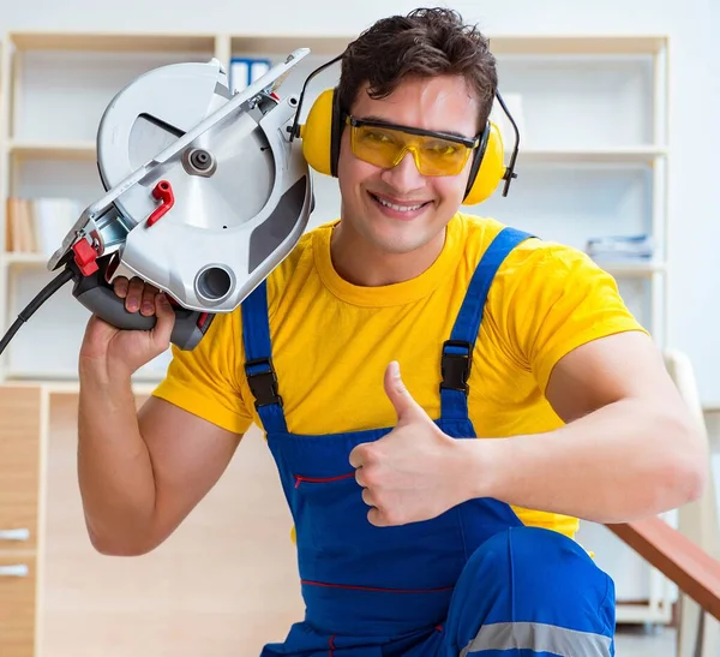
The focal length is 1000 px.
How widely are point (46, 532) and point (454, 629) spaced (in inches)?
89.6

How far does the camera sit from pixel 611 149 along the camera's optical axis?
3906mm

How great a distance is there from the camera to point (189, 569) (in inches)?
126

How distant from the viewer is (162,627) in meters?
3.17

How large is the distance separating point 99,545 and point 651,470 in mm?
924

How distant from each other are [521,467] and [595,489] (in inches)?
3.9

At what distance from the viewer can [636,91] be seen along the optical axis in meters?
4.21

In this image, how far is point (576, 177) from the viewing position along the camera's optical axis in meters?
4.21

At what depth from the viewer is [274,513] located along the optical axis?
327cm

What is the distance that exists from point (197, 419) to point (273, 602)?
1750 millimetres

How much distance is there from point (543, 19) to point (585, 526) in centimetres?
212

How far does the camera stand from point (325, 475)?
5.03 feet

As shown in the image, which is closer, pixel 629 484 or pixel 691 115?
pixel 629 484

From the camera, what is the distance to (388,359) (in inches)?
59.2

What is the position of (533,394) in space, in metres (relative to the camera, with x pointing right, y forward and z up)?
(0.26, 1.51, -0.10)

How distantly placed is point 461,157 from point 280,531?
6.87 feet

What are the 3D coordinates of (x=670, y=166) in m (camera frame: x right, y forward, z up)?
(1.26, 4.07, 0.66)

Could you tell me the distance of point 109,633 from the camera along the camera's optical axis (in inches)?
125

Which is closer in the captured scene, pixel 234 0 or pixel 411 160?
pixel 411 160

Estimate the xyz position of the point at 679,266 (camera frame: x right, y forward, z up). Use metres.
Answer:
(1.34, 4.19, 0.26)

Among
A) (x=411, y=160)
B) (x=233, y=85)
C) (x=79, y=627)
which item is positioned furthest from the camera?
(x=233, y=85)

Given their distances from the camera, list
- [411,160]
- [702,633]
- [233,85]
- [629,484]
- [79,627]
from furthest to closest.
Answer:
[233,85] → [79,627] → [702,633] → [411,160] → [629,484]
